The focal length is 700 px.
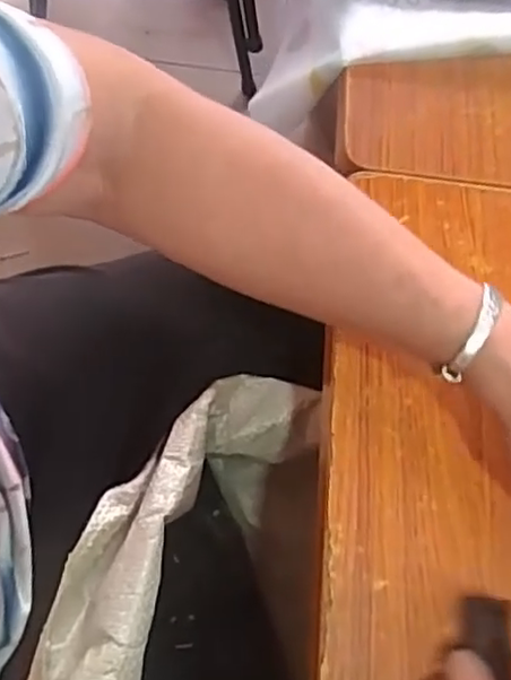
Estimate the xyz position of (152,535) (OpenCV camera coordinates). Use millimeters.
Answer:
(-63, 119, 447)

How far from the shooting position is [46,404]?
494mm

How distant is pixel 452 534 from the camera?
0.388 meters

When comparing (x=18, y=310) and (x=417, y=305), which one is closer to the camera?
(x=417, y=305)

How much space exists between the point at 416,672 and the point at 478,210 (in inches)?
10.51

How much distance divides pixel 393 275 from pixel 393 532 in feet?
0.491

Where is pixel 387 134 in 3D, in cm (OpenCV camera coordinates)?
(8.6, -13.4, 44.8)

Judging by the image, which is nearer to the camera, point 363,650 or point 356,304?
point 356,304

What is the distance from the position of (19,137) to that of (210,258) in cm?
11.2

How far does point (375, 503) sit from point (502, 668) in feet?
0.313

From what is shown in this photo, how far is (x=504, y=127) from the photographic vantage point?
1.519ft

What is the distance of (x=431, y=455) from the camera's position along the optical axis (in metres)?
0.400

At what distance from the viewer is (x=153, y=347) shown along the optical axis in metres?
0.508

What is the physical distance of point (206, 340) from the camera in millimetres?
522

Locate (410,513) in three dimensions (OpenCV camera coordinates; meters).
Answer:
(0.084, 0.093, 0.392)

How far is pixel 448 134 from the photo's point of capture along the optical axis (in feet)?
1.488

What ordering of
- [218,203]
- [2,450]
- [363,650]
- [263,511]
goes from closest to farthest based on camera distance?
[218,203]
[363,650]
[2,450]
[263,511]

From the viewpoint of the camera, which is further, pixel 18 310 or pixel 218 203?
pixel 18 310

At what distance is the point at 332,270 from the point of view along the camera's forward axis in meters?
0.323

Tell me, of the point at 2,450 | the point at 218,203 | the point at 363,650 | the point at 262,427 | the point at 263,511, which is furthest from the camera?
the point at 263,511

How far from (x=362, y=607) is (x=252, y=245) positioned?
0.194 metres

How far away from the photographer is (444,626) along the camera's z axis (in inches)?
14.68

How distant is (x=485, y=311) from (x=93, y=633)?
30.0cm
